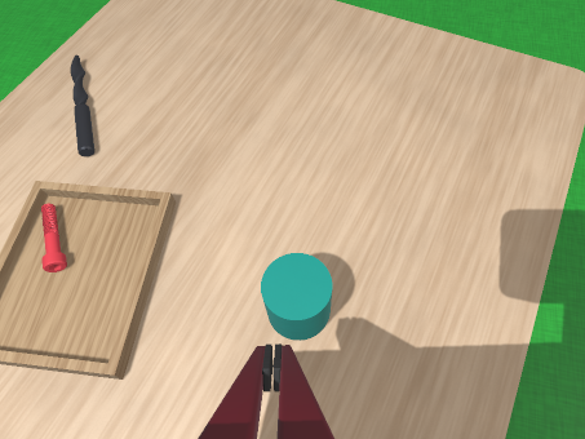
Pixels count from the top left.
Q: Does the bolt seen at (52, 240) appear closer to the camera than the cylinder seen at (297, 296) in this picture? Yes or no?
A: No
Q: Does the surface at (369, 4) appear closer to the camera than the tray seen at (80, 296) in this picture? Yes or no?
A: No
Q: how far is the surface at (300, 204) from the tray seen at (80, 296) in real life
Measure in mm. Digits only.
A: 138
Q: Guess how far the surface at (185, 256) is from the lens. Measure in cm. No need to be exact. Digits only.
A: 27
